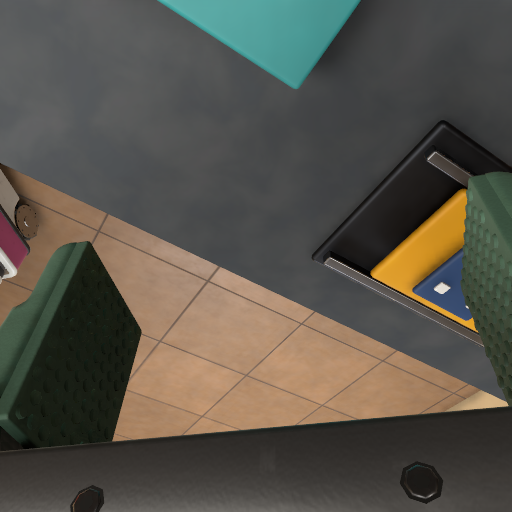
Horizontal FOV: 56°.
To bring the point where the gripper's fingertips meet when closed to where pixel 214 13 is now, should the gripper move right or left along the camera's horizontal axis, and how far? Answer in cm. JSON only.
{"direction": "left", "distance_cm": 2.8}

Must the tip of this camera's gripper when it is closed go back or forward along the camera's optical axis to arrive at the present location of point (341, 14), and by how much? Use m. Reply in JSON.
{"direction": "forward", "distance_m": 0.115}

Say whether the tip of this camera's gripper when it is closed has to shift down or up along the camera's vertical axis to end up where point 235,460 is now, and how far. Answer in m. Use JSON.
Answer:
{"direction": "down", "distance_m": 0.025}

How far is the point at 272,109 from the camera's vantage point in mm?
325

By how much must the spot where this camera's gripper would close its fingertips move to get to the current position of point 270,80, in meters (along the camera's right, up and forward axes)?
(0.003, 0.116, 0.181)

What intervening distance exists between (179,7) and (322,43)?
0.076 meters

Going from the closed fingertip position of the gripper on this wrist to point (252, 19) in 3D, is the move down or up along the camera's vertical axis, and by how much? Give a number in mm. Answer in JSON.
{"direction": "up", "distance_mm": 125}

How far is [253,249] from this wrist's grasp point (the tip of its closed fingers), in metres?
0.276

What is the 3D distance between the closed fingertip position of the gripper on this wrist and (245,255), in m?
0.281

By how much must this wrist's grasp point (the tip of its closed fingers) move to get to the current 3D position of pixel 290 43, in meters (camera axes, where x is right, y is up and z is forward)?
(0.012, 0.116, 0.125)

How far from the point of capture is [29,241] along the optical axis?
166.1cm

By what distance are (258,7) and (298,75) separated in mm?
41

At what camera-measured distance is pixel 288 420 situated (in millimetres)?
2373

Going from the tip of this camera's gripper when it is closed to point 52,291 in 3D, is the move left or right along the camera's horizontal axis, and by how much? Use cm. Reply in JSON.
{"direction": "left", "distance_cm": 5.5}

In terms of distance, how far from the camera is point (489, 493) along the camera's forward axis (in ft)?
0.179

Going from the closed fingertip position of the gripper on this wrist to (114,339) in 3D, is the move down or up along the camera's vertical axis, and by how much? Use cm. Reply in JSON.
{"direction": "down", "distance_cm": 2.0}

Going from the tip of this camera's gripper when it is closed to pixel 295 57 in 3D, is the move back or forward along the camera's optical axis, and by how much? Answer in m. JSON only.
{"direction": "forward", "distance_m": 0.130}

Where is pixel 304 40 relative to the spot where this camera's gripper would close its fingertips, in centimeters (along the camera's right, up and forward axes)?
(1.9, 11.7, 12.4)

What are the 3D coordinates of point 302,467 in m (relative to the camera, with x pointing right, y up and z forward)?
(0.006, -0.027, 0.061)

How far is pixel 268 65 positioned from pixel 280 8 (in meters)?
0.029
